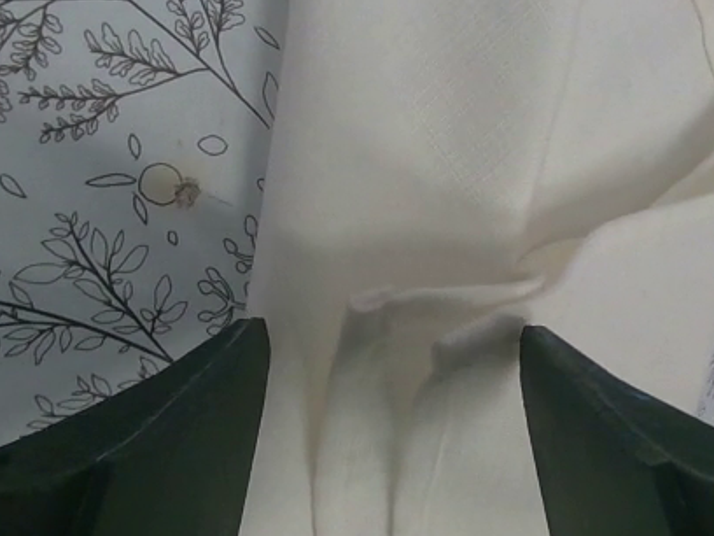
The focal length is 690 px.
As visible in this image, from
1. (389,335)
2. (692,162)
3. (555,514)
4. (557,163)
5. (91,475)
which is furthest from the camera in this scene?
(692,162)

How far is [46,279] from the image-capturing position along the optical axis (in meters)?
0.140

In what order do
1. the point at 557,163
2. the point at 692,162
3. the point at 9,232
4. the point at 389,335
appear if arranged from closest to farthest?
the point at 9,232 < the point at 389,335 < the point at 557,163 < the point at 692,162

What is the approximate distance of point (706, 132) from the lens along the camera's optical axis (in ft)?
0.730

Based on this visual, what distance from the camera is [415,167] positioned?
0.163m

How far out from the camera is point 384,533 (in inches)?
7.52

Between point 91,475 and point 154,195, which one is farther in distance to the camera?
point 154,195

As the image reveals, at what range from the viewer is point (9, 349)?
14.0 cm

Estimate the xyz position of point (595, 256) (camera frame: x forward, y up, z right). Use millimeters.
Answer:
(187, 3, 66)

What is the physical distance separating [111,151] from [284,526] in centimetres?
10.3

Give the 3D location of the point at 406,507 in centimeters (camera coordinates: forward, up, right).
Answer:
(18.8, -6.5, 1.4)

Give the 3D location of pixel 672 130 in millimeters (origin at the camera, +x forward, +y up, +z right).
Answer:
(220, 45, 105)

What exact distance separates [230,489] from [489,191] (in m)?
0.093

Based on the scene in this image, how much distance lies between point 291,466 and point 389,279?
5.3 centimetres

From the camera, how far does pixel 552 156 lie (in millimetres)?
194

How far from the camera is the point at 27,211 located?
13.5 cm

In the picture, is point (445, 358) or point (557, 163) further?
point (557, 163)

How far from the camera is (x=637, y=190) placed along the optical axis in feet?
0.686

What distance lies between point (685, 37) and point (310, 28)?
0.446ft

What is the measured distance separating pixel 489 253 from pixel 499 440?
0.052m

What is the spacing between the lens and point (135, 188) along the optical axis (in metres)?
0.144

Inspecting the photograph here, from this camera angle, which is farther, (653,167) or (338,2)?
(653,167)

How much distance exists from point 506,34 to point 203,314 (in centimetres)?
9.6
